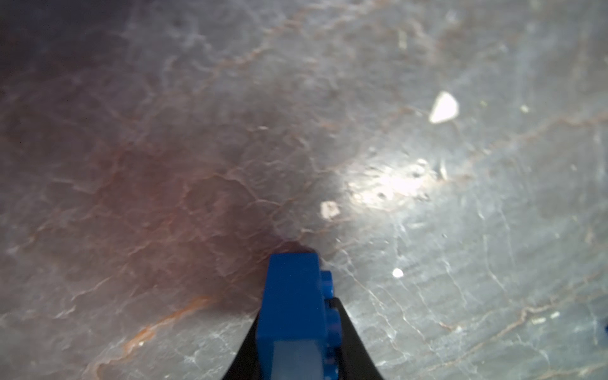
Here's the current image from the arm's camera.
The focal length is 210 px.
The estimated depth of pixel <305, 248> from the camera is 86 millimetres.
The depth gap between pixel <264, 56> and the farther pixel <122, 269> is 24 millimetres.
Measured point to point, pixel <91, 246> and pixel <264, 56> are 89 millimetres apart.
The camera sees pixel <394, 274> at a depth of 94 millimetres.
